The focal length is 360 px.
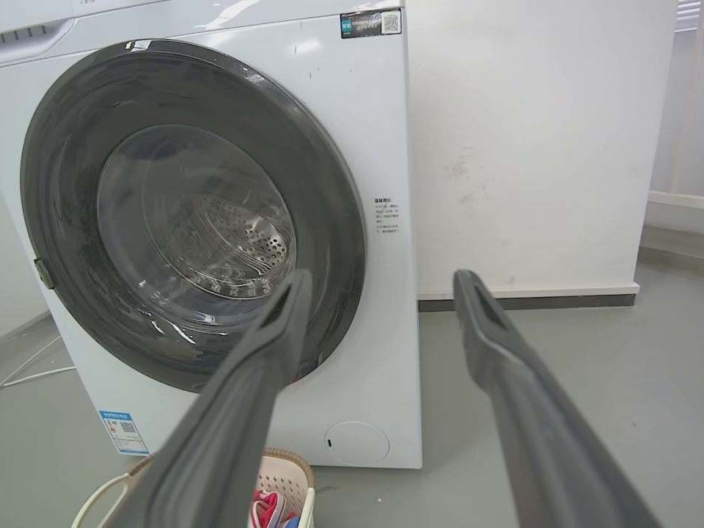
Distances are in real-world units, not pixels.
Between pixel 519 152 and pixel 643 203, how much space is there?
14.90 inches

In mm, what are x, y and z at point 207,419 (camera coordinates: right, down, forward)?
(-26, 27, 66)

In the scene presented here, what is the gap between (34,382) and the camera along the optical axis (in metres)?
1.100

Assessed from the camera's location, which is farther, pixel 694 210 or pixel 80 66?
pixel 694 210

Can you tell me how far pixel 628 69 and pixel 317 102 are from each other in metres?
0.888

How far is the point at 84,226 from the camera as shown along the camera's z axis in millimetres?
544

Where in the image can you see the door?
(56,147)

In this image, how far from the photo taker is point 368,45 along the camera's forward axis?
39.7 cm

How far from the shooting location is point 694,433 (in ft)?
2.129

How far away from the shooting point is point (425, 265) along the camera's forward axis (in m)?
1.121

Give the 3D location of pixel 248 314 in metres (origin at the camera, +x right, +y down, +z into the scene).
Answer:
(-0.162, 0.079, 0.577)

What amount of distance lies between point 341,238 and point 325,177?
75mm

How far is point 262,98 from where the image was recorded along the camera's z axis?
0.397 m

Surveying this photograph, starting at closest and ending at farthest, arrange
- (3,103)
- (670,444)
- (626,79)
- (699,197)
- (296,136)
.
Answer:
(296,136) < (3,103) < (670,444) < (626,79) < (699,197)

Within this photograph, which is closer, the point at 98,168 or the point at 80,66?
the point at 80,66

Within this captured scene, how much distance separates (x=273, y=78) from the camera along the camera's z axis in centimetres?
42.6

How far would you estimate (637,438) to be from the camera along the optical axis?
663 mm

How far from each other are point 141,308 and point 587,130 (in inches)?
42.94
